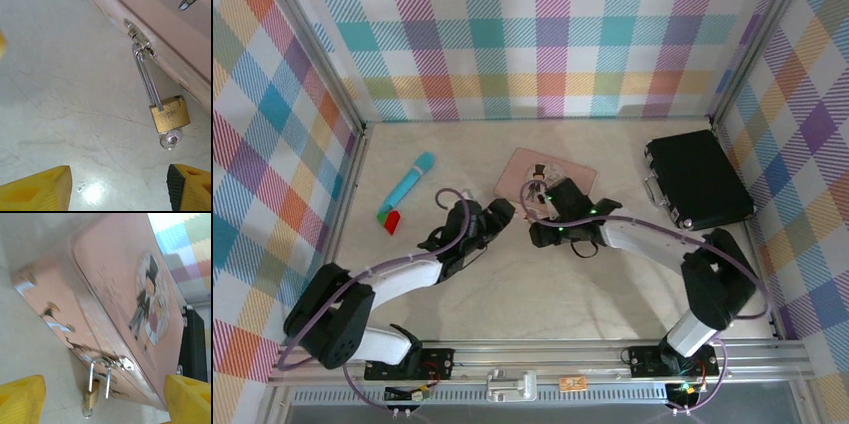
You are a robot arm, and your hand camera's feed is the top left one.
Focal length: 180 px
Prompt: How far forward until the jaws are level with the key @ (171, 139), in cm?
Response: about 7.2 cm

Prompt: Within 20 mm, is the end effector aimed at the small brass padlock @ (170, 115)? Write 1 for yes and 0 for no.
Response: 0

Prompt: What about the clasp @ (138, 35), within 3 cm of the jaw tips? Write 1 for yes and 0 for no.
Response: 0

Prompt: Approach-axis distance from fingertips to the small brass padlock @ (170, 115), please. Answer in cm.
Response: about 7.2 cm

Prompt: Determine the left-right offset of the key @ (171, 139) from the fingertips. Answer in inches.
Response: right: 1.9 in

